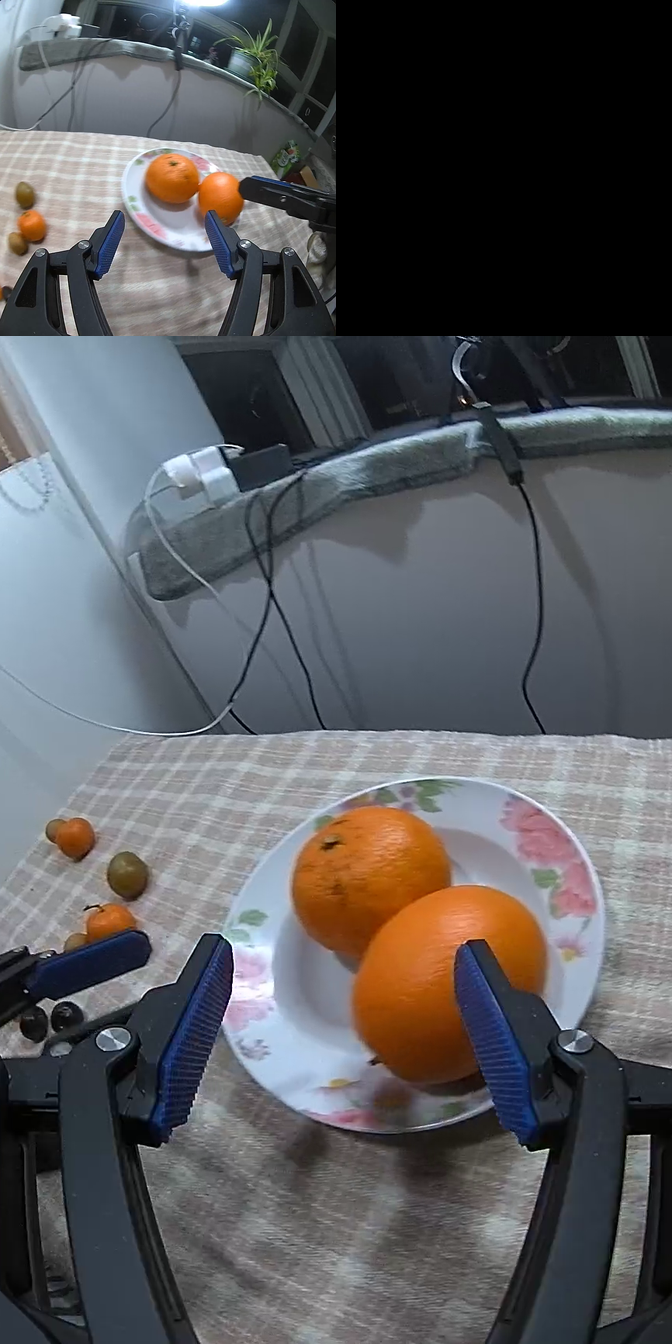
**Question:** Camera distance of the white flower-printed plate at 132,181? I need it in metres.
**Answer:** ~0.204 m

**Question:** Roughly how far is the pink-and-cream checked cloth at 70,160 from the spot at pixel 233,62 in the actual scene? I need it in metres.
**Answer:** ~0.601 m

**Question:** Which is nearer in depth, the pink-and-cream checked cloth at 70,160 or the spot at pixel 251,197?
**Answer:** the spot at pixel 251,197

